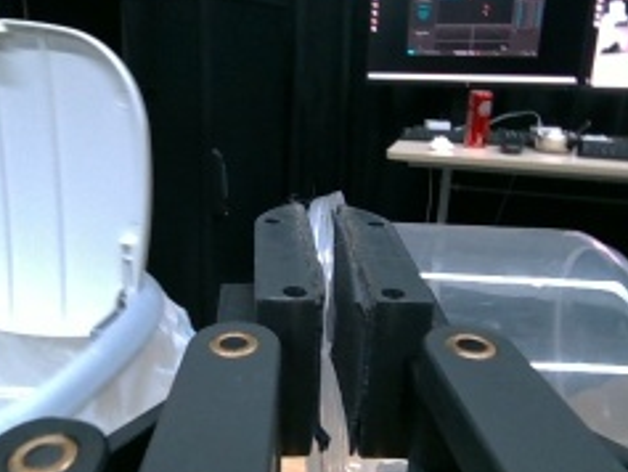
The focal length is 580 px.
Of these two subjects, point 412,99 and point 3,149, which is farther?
point 412,99

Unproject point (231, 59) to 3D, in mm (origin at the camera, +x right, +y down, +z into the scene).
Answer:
(-240, -509, 1647)

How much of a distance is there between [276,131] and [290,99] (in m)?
0.160

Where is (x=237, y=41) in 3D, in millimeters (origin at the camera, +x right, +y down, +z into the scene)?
(-226, -566, 1658)

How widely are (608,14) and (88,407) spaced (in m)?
1.760

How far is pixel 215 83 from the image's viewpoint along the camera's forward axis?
157.2cm

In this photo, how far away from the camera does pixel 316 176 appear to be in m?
2.222

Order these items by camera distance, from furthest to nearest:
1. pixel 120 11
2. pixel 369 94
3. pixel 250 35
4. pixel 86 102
pixel 369 94
pixel 250 35
pixel 120 11
pixel 86 102

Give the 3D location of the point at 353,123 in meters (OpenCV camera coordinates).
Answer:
(0.140, -0.411, 2.119)

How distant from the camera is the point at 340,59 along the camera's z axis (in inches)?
80.79

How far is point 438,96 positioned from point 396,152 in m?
0.575

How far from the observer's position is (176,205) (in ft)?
5.373

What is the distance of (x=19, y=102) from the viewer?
261mm

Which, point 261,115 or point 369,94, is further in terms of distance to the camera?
point 369,94

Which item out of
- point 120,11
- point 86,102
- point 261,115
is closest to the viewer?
point 86,102

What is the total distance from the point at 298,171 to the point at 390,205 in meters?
0.377

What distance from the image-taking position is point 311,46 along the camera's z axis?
2064 millimetres

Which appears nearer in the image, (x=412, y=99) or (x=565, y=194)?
(x=565, y=194)

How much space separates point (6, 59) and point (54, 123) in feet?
0.121

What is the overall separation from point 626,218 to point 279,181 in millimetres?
1131

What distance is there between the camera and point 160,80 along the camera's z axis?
1.536 metres

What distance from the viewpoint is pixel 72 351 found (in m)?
0.289

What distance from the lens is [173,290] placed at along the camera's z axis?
5.686 feet
